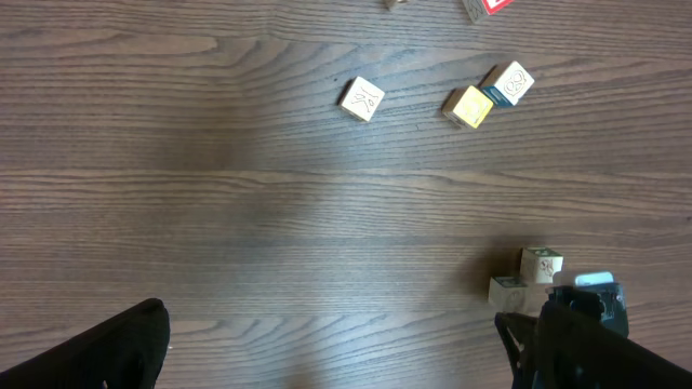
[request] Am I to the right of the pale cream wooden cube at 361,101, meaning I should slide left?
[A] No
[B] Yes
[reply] A
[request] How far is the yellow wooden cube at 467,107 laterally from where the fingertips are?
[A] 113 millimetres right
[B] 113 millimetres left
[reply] A
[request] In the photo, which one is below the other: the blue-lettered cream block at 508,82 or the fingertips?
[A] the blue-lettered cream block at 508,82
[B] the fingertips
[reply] B
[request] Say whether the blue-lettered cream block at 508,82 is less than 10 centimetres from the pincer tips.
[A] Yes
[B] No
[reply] B
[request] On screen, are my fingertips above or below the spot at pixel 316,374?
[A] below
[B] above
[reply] B
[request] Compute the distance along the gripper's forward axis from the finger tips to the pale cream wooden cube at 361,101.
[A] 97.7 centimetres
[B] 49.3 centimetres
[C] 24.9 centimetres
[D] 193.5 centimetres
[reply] C
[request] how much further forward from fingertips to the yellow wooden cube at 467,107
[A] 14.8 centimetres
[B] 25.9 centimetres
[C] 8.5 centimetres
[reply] B
